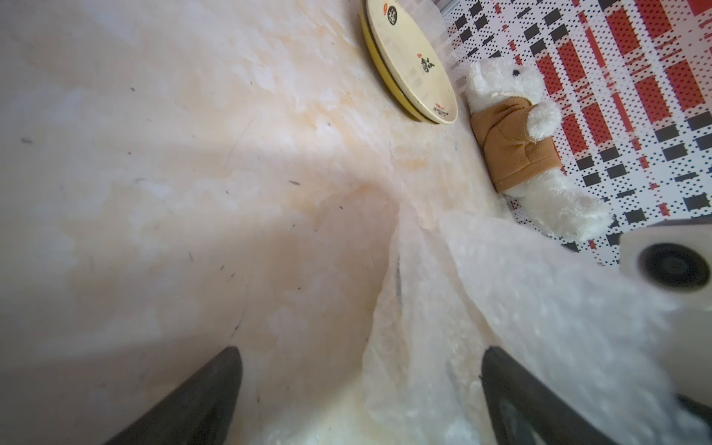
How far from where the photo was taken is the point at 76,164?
0.079m

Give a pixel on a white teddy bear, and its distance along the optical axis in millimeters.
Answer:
(516, 142), 374 millimeters

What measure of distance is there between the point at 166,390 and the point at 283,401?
1.64 inches

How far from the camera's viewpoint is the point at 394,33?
27.3cm

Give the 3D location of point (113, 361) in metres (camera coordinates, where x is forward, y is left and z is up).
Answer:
(0.073, 0.072, -0.039)

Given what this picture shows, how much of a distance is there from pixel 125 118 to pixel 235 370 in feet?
0.314

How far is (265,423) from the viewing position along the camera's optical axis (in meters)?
0.095

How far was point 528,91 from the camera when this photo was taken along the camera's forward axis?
0.393 metres

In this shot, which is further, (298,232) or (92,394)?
(298,232)

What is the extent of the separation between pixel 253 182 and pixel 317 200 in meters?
0.037

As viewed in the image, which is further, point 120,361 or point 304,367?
point 304,367

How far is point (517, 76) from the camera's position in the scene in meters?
0.396

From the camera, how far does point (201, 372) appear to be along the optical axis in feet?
0.260

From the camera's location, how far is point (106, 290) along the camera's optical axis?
0.249 feet

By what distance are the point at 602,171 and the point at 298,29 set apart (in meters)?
0.564

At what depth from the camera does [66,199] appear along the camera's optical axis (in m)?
0.075

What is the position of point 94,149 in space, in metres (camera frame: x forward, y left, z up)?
(0.083, 0.088, 0.022)

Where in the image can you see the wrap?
[501, 300]

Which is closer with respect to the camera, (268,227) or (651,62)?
(268,227)
